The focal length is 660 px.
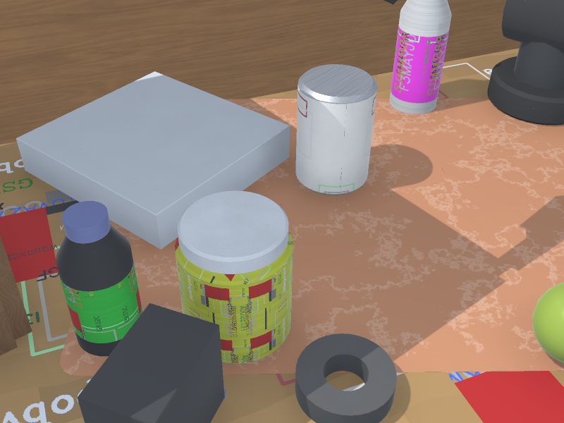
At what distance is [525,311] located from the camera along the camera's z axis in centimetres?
53.4

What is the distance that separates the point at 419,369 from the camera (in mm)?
487

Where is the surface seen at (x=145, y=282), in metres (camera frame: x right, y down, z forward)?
(-0.116, 0.060, 0.557)

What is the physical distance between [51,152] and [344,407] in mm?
382

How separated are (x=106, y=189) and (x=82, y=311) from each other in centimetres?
16.0

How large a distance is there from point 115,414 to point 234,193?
0.585 ft

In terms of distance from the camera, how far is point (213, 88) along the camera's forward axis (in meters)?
1.00

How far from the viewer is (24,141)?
25.76 inches

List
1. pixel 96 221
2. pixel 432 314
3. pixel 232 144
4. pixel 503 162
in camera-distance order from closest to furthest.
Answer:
pixel 96 221 < pixel 432 314 < pixel 232 144 < pixel 503 162

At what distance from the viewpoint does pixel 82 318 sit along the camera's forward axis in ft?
1.54

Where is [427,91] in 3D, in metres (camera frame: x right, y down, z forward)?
(0.170, -0.140, 0.766)

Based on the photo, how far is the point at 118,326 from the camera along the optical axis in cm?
48.0

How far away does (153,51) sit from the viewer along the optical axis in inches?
36.39

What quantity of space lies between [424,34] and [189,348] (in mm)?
474

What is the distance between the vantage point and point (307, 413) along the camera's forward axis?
1.490ft

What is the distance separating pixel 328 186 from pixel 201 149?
13.0 cm

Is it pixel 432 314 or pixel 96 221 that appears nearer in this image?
pixel 96 221

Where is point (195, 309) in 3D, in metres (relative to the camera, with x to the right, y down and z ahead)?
(-0.061, 0.068, 0.461)

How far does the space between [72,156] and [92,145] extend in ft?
0.08

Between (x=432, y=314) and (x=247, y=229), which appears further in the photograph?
(x=432, y=314)

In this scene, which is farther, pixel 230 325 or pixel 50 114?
pixel 50 114

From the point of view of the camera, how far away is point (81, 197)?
0.64 meters

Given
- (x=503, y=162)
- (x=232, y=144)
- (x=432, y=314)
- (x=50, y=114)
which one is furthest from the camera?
(x=50, y=114)
